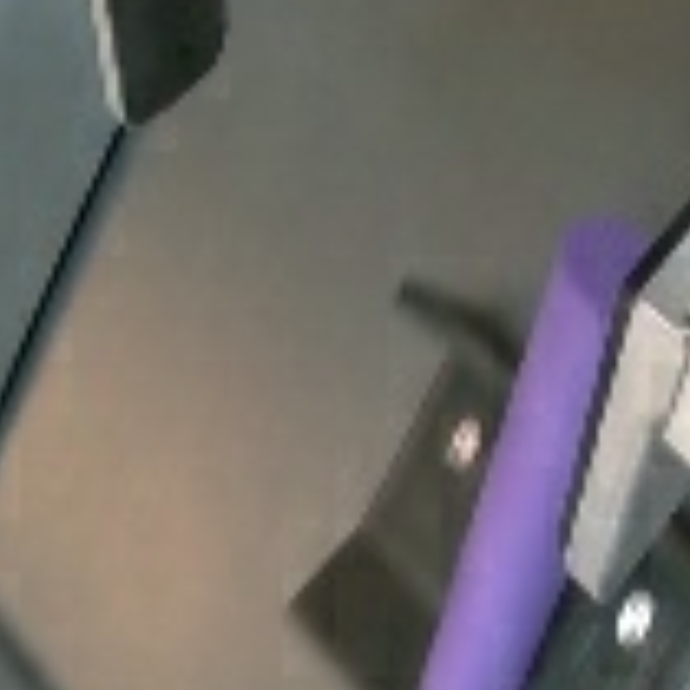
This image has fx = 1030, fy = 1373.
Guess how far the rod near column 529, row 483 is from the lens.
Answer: 28.3 cm
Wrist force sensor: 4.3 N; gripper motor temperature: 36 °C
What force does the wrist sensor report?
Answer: 4.3 N
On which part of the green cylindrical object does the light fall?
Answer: The cylindrical object is purple, not green.
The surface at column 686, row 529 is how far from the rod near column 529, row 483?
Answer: 7.6 cm
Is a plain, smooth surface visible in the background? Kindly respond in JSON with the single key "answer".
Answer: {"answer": "yes"}
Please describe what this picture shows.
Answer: The picture is a blurry close view of a purple cylindrical rod beside grey and black gripper parts, with a smooth greyish-brown surface behind them.
